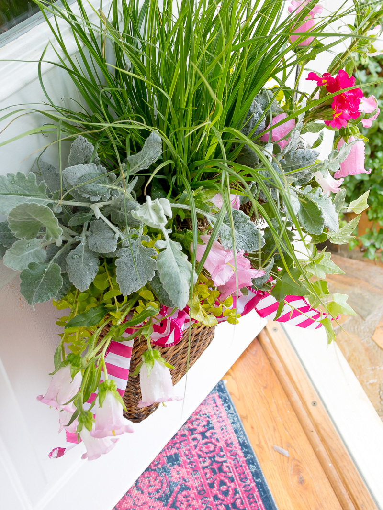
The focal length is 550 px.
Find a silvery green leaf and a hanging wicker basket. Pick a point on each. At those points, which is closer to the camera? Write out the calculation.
Silvery green leaf: at (174, 272), depth ≈ 64.4 cm
Hanging wicker basket: at (171, 358), depth ≈ 90.3 cm
Comparison: 64.4 < 90.3
Closer: silvery green leaf
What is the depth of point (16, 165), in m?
0.757
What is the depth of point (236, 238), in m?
0.753
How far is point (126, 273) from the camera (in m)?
0.693
